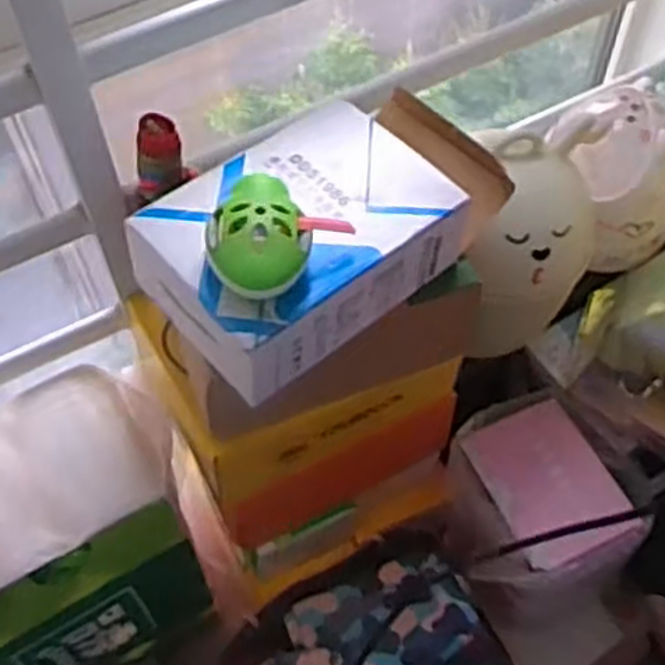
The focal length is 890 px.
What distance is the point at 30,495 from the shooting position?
0.611 m

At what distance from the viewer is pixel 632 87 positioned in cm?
71.2

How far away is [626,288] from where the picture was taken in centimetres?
75.2

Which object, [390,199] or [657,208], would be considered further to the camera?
[657,208]

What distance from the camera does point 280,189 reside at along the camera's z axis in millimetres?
473

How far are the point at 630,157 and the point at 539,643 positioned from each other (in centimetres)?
39.7

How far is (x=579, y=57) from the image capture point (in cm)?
94.4

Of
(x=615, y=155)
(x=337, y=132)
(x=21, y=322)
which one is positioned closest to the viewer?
(x=337, y=132)

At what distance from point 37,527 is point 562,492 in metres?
0.384

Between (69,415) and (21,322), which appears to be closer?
(69,415)

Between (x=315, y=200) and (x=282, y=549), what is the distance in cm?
32.3

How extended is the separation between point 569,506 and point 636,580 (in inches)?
6.05

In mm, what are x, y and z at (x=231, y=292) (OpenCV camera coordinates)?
(-52, -20, 452)

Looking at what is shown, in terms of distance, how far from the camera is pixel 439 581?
672mm

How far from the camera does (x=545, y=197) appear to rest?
614 millimetres

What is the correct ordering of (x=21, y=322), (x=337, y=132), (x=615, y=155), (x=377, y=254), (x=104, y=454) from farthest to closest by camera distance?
(x=21, y=322)
(x=615, y=155)
(x=104, y=454)
(x=337, y=132)
(x=377, y=254)

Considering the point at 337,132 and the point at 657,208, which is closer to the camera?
the point at 337,132

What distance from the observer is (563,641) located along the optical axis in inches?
29.88

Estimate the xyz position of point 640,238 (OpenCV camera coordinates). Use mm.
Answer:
(249, -77, 728)

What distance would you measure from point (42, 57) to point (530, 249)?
0.342 metres

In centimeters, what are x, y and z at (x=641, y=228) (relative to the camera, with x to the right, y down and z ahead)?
(24.8, -8.4, 71.9)

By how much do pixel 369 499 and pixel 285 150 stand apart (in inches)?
14.28

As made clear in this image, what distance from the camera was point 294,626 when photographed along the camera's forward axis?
2.341 feet
